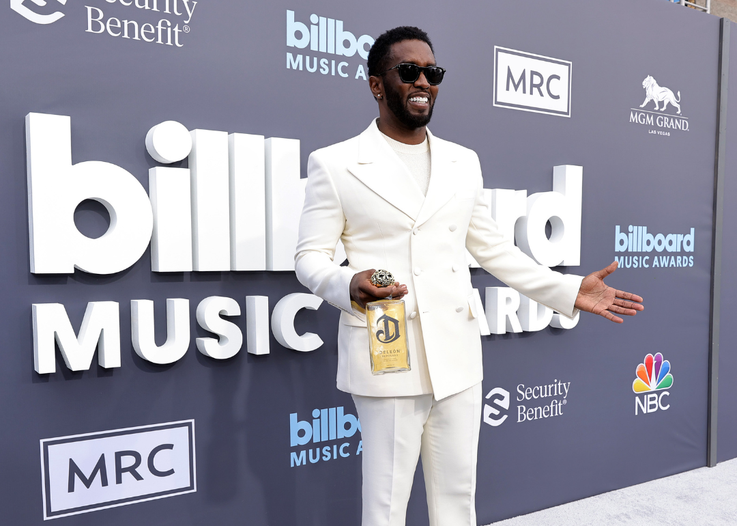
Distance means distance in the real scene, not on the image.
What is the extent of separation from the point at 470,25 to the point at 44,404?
6.95 ft

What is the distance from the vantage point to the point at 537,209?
2.53m

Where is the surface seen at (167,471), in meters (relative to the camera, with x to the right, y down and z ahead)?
(-0.66, 0.69, 1.90)

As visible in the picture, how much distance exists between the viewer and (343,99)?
2.18 metres

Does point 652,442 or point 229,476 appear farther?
point 652,442

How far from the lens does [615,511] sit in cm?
263

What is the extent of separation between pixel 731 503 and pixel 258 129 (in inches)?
106

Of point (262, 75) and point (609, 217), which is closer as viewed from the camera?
point (262, 75)

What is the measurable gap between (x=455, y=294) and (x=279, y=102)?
1.04 metres

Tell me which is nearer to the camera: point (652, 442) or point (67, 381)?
point (67, 381)

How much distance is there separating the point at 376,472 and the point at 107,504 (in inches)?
37.6

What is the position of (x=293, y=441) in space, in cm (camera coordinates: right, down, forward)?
(-27, 65, 210)

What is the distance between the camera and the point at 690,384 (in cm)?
314

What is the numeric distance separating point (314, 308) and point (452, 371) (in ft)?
2.50

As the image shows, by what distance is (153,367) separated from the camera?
187 centimetres

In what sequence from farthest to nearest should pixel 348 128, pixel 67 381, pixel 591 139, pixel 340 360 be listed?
pixel 591 139 → pixel 348 128 → pixel 67 381 → pixel 340 360

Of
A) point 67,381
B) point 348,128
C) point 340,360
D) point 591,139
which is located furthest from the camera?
point 591,139

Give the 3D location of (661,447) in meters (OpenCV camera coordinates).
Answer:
(1.55, 0.98, 3.04)

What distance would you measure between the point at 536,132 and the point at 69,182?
6.29 feet

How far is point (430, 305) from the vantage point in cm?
140

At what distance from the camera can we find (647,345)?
2.97 meters

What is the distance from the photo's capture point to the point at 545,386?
8.76 feet

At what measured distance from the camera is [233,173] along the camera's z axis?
75.9 inches
